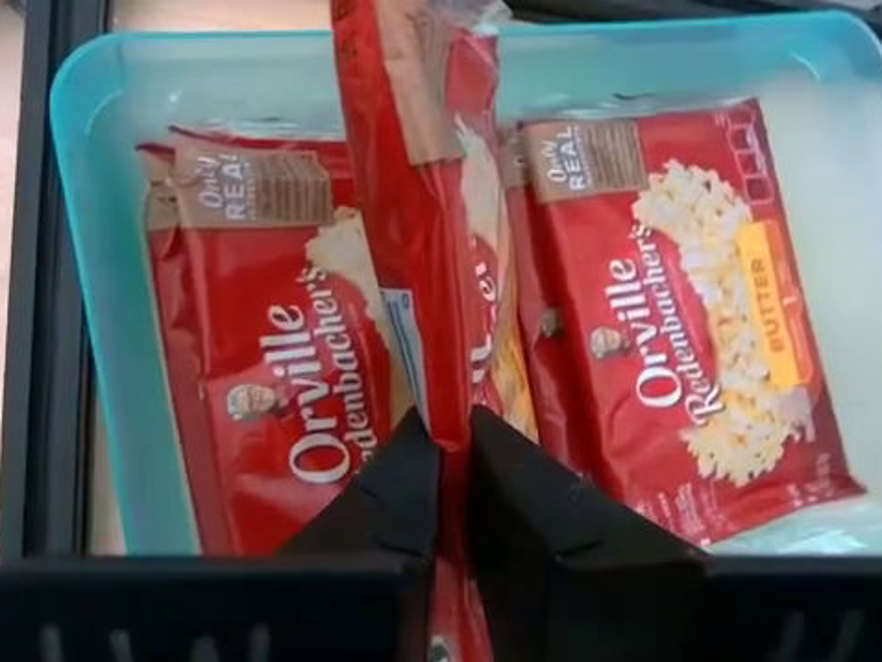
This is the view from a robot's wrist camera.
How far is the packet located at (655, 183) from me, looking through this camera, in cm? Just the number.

20.8

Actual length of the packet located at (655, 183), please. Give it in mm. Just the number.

149

